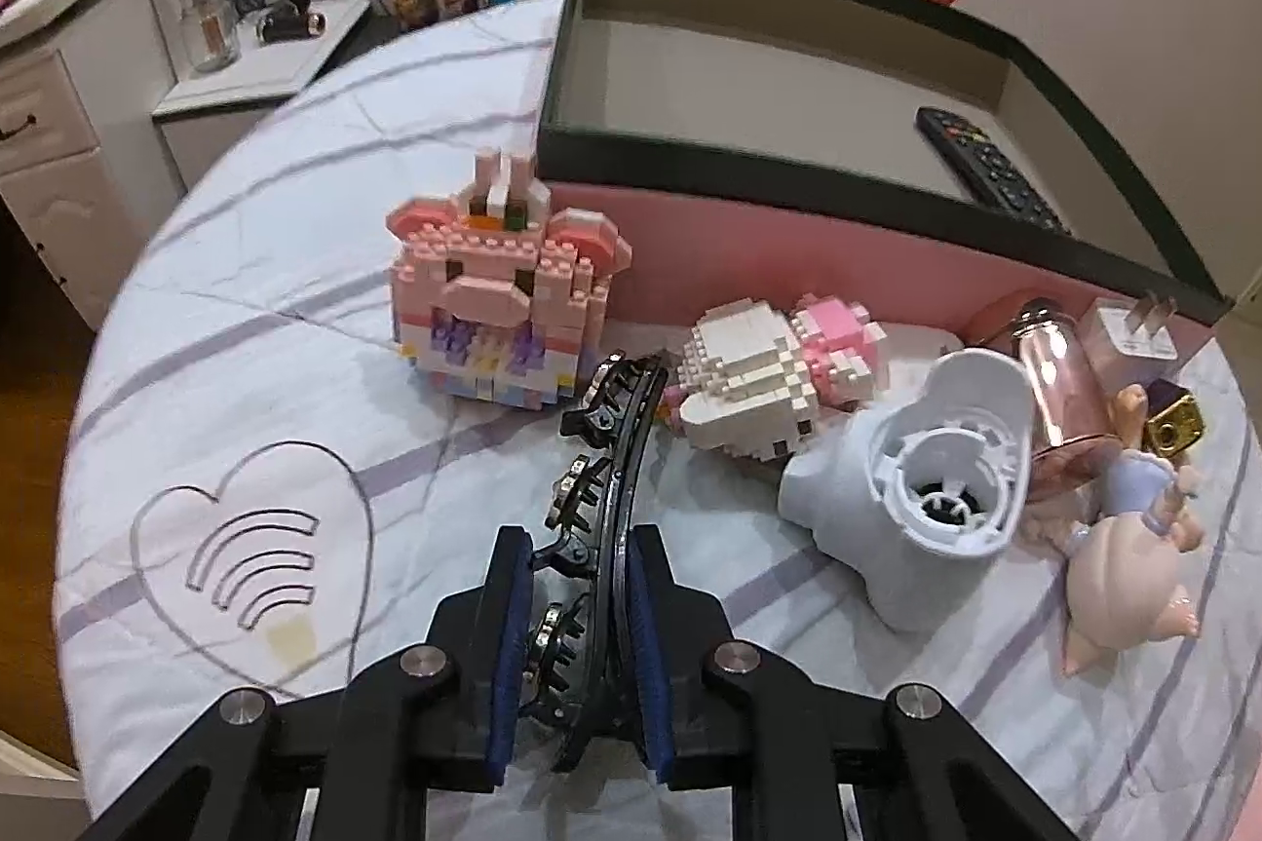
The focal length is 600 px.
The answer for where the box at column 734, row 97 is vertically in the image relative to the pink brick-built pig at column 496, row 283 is up.
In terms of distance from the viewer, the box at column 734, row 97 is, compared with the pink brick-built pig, farther.
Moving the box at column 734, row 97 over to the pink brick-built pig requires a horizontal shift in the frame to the left.
